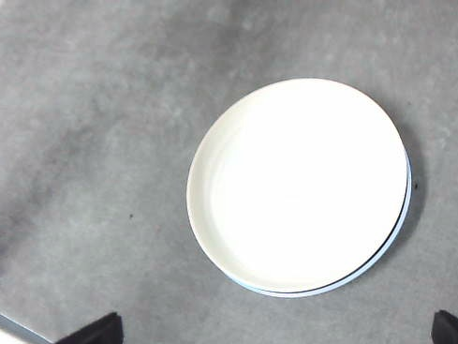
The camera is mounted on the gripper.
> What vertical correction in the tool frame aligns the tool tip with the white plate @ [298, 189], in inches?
Down 1.7 inches.
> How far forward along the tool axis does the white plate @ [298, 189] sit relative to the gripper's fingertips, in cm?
Approx. 28.5 centimetres.
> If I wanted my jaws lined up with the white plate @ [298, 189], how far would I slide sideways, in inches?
Right 0.8 inches.
